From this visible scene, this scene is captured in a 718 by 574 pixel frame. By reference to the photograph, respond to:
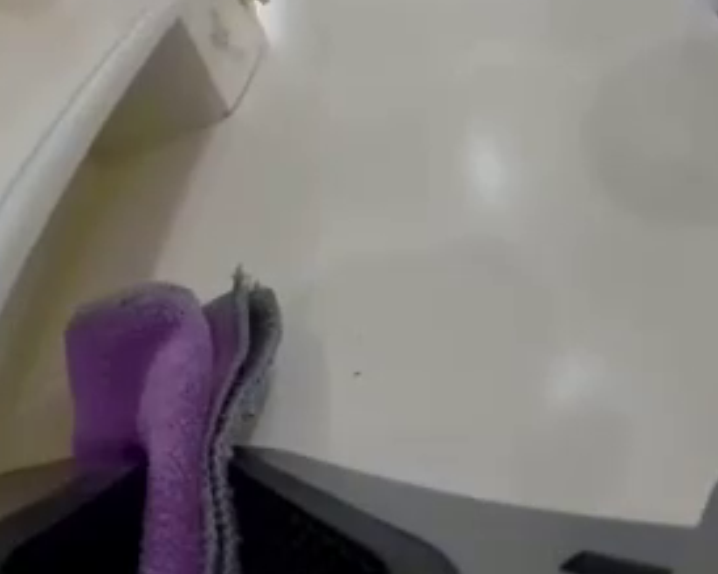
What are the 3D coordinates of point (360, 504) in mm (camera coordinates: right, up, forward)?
(3, -44, 80)

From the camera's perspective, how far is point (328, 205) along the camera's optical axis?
6.62 inches

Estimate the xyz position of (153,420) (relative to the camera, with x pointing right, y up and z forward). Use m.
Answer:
(-0.051, -0.037, 0.093)

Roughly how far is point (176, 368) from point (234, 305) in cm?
3.0

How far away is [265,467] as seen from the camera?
0.095 m

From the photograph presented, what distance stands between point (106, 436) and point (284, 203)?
12.0cm

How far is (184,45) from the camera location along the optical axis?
17.1 centimetres

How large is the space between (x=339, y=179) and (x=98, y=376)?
12.8 centimetres

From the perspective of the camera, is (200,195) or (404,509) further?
(200,195)

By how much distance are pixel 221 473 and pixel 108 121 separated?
0.219 meters

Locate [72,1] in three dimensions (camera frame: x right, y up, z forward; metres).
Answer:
(-0.187, 0.213, 0.189)

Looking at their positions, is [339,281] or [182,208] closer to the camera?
[339,281]

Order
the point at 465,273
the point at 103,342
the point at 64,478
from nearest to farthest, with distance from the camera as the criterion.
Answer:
the point at 64,478 → the point at 103,342 → the point at 465,273

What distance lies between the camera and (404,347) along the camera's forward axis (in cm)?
13.3

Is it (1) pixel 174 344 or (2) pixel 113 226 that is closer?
(1) pixel 174 344

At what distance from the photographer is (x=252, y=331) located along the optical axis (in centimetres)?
12.0

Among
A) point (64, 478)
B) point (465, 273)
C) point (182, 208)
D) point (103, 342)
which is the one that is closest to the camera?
point (64, 478)

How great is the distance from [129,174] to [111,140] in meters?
0.031

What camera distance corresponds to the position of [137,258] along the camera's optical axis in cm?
16.9

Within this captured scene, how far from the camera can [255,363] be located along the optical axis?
0.116 meters

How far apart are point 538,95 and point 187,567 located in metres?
0.221

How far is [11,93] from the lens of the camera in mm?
145

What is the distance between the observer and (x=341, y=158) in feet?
0.595
